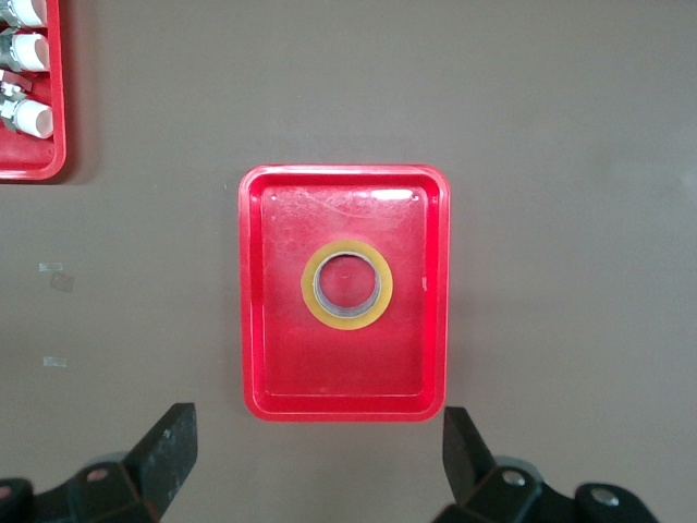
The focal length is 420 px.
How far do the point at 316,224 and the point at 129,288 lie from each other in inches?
10.58

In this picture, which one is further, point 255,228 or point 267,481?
point 267,481

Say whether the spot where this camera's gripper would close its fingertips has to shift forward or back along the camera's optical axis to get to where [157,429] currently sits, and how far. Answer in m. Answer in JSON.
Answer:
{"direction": "back", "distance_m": 0.034}

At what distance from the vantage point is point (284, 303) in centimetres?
56.7

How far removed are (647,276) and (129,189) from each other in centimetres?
70.5

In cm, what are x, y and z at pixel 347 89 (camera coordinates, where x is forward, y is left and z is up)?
(54.3, 0.4, 22.4)

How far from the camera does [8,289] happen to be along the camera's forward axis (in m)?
0.568

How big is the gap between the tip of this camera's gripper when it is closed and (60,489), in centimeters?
8.6

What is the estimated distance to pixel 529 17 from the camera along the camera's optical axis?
0.535m

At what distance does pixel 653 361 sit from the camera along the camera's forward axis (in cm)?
57.5

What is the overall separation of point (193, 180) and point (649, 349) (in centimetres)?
65.9

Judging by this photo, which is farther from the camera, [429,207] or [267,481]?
[267,481]

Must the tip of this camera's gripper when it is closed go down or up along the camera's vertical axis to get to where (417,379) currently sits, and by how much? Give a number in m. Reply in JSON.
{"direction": "down", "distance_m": 0.099}

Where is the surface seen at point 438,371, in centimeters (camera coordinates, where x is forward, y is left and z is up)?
(55.2, -11.4, -14.1)

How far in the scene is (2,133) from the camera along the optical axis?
54.0 cm

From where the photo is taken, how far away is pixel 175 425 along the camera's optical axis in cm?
13.3

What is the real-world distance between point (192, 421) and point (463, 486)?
0.094m

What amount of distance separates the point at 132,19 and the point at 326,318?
0.457m

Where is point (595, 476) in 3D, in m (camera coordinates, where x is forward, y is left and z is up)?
(0.589, -0.345, -0.302)

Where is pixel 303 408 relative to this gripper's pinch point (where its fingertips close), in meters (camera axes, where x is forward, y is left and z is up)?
(0.395, 0.053, -0.132)

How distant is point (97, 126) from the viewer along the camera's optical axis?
0.548 metres

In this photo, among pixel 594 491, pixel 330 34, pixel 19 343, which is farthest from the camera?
pixel 19 343

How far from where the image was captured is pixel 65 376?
0.578 meters

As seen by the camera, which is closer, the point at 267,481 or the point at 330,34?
the point at 330,34

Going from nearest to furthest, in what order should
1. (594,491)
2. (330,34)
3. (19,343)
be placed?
1. (594,491)
2. (330,34)
3. (19,343)

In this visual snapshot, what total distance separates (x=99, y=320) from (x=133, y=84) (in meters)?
0.318

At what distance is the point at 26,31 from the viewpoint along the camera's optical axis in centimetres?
52.2
